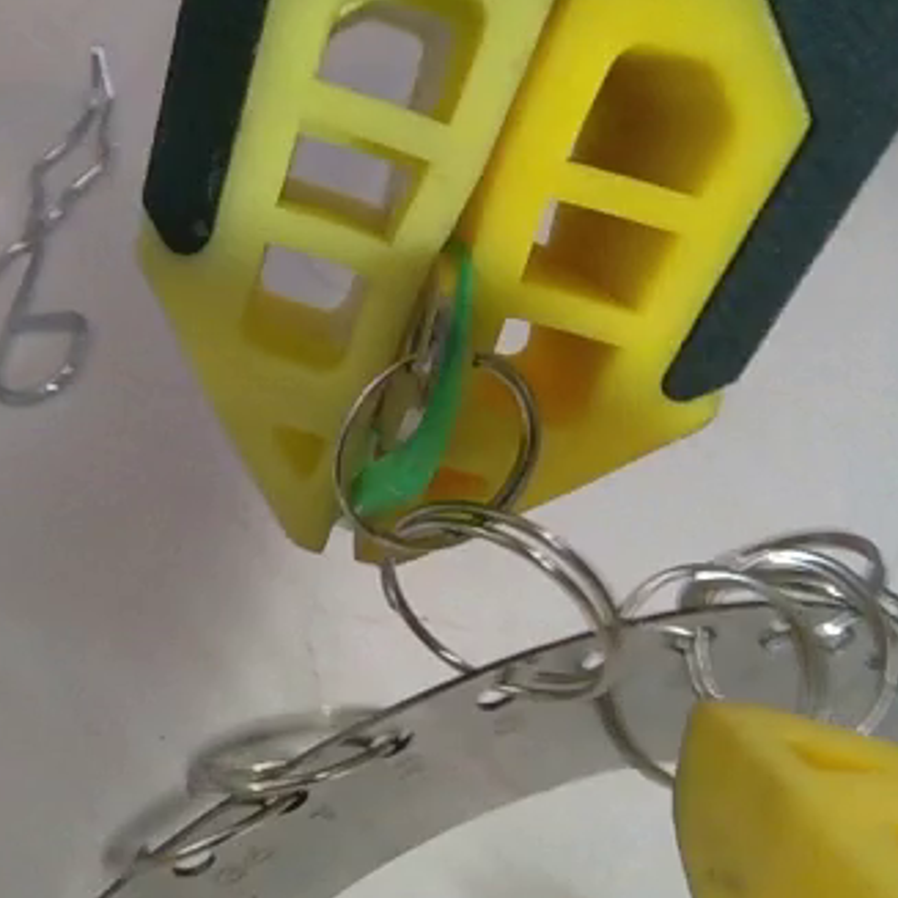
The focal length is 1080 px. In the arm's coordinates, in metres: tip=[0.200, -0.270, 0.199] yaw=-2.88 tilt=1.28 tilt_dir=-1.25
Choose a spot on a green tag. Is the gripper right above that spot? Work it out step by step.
Green tag: at (402, 473)
Where the gripper would land: (350, 815)
Error right in the picture ≈ 0.011 m
Error up in the picture ≈ 0.017 m
Picture right, in the arm's axes = (cos(yaw), sin(yaw)) = (cos(-2.88), sin(-2.88)) = (-0.966, -0.259)
Picture up, in the arm's axes = (-sin(yaw), cos(yaw)) = (0.259, -0.966)
Move = error right * picture right + error up * picture up = 0.011 * (-0.966, -0.259) + 0.017 * (0.259, -0.966) = (-0.006, -0.019) m
Goal = tip + move = (0.200, -0.270) + (-0.006, -0.019) = (0.194, -0.289) m
Length of the move = sqrt((-0.006)^2 + (-0.019)^2) = 0.01992 m
Lined up (within 0.02 m)? 0.01992 < 0.02, so yes
